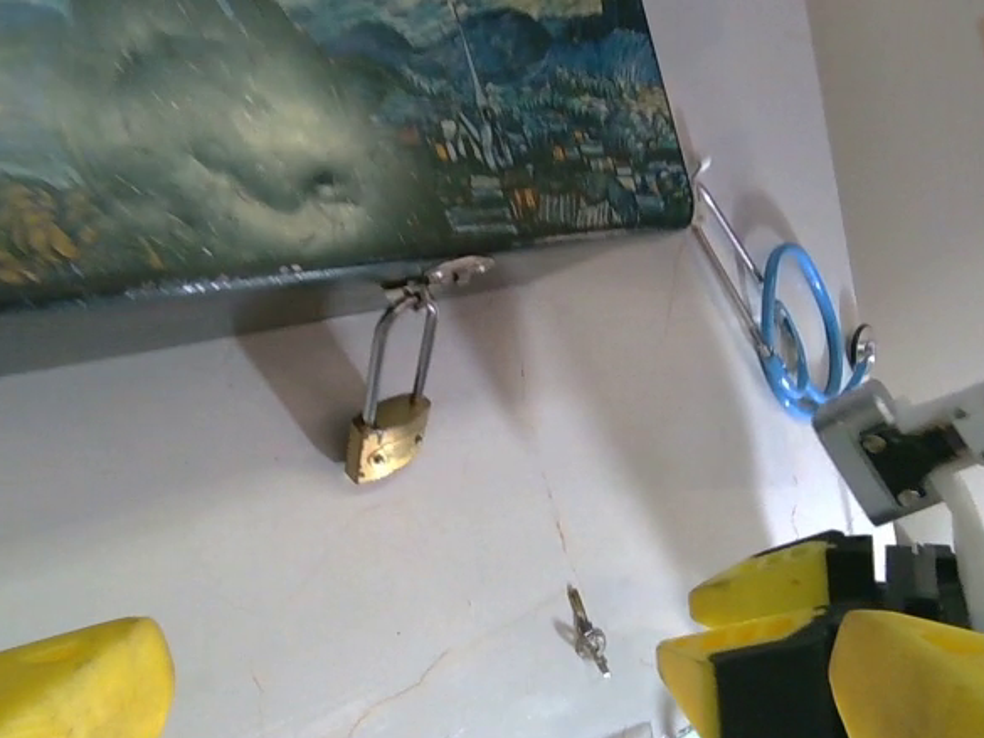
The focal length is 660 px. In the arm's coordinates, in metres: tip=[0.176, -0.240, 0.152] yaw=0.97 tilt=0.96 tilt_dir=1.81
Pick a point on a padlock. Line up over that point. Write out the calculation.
Padlock: pixel (391, 429)
Going straight down, the gripper lands at: (172, 597)
Gap right in the picture ~ 0.057 m
Gap up in the picture ~ 0.053 m
Picture right, in the arm's axes = (cos(yaw), sin(yaw)) = (cos(0.97), sin(0.97)) = (0.565, 0.825)
Picture up, in the arm's axes = (-sin(yaw), cos(yaw)) = (-0.825, 0.565)
Move = gap right * picture right + gap up * picture up = 0.057 * (0.565, 0.825) + 0.053 * (-0.825, 0.565) = (-0.012, 0.077) m
Goal = tip + move = (0.176, -0.240) + (-0.012, 0.077) = (0.164, -0.163) m
Length of the move = sqrt((-0.012)**2 + 0.077**2) = 0.078 m
Lined up already (within 0.02 m)? 0.078 >= 0.02, so no
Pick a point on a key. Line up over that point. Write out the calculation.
Key: pixel (584, 627)
Going straight down, the gripper lands at: (172, 597)
Gap right in the picture ~ 0.183 m
Gap up in the picture ~ -0.024 m
Picture right, in the arm's axes = (cos(yaw), sin(yaw)) = (cos(0.97), sin(0.97)) = (0.565, 0.825)
Picture up, in the arm's axes = (-sin(yaw), cos(yaw)) = (-0.825, 0.565)
Move = gap right * picture right + gap up * picture up = 0.183 * (0.565, 0.825) + (-0.024) * (-0.825, 0.565) = (0.123, 0.137) m
Goal = tip + move = (0.176, -0.240) + (0.123, 0.137) = (0.299, -0.103) m
Length of the move = sqrt(0.123**2 + 0.137**2) = 0.184 m
Lined up already (within 0.02 m)? 0.184 >= 0.02, so no
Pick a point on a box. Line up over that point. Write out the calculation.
Box: pixel (288, 137)
Going straight down, the gripper lands at: (172, 597)
Gap right in the picture ~ -0.013 m (measured in the arm's xy plane; from this camera angle, the point appears right of the landing spot)
Gap up in the picture ~ 0.100 m
Picture right, in the arm's axes = (cos(yaw), sin(yaw)) = (cos(0.97), sin(0.97)) = (0.565, 0.825)
Picture up, in the arm's axes = (-sin(yaw), cos(yaw)) = (-0.825, 0.565)
Move = gap right * picture right + gap up * picture up = -0.013 * (0.565, 0.825) + 0.100 * (-0.825, 0.565) = (-0.090, 0.046) m
Goal = tip + move = (0.176, -0.240) + (-0.090, 0.046) = (0.086, -0.194) m
Length of the move = sqrt((-0.090)**2 + 0.046**2) = 0.101 m
Lined up already (within 0.02 m)? 0.101 >= 0.02, so no
